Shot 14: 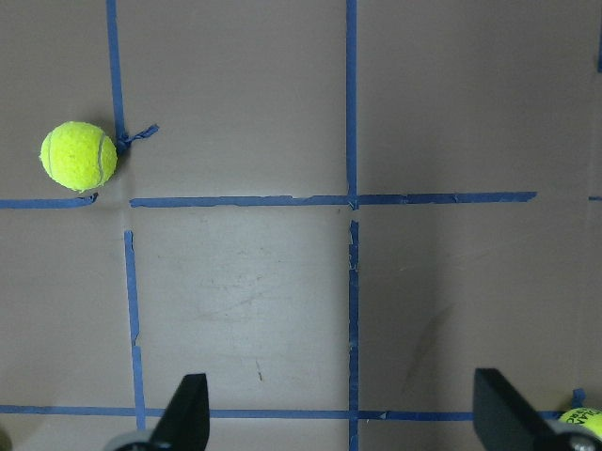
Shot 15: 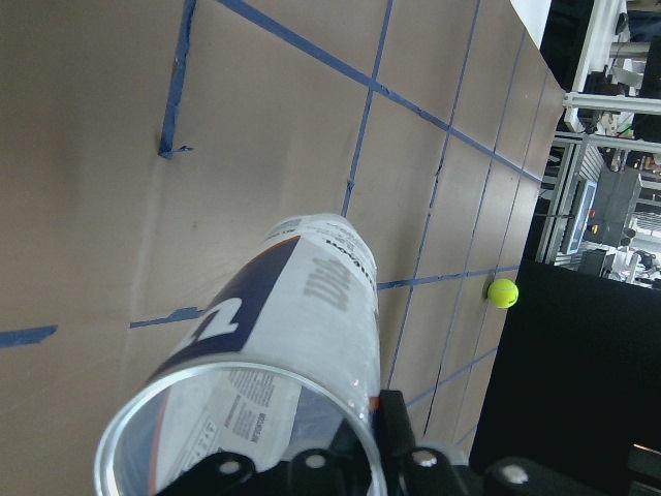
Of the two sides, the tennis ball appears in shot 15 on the right.
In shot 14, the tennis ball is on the left.
